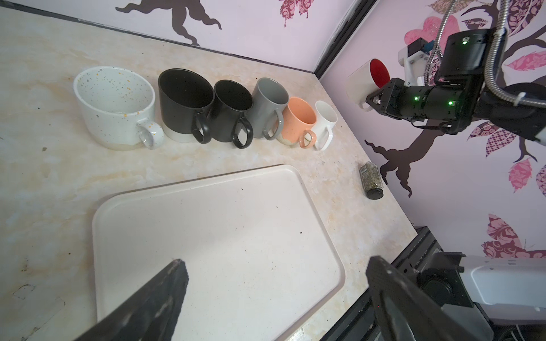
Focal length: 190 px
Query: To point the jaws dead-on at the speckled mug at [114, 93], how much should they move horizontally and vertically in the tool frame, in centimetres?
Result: 26.1 cm left, 4.3 cm up.
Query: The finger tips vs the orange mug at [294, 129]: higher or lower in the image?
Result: Lower.
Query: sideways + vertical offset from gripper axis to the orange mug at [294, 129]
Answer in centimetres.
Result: 5.1 cm right, 5.5 cm down.
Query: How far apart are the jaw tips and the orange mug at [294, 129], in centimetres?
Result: 39.5 cm.
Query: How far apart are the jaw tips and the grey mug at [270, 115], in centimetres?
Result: 36.1 cm.
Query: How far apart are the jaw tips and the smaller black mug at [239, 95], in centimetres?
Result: 37.9 cm.
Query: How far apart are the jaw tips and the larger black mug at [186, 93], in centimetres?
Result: 36.4 cm.
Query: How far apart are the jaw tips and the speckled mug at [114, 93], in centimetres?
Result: 37.7 cm.
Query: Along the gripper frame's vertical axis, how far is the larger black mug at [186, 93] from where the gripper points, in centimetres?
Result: 3.5 cm up.
